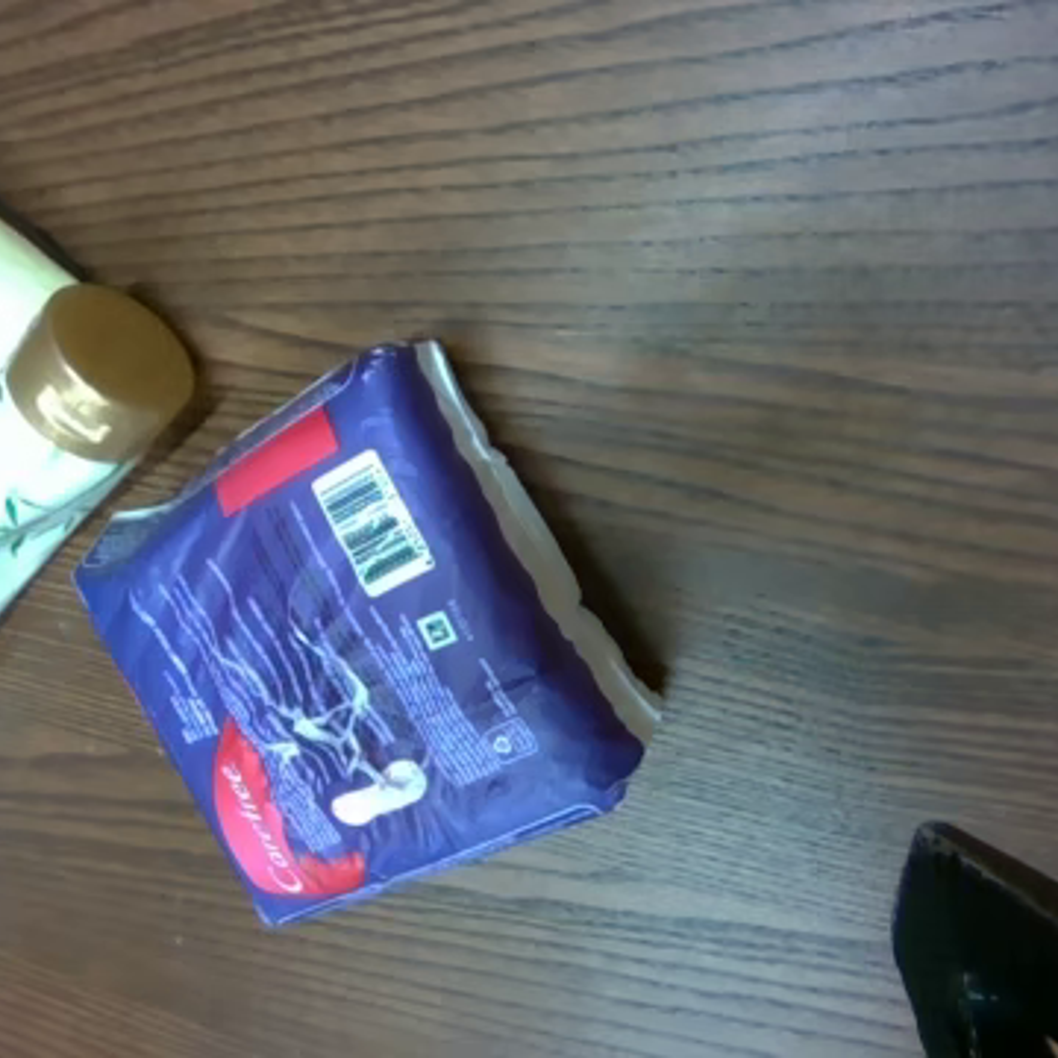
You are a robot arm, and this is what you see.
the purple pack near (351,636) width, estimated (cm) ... 12.6
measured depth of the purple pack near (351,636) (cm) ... 23.8
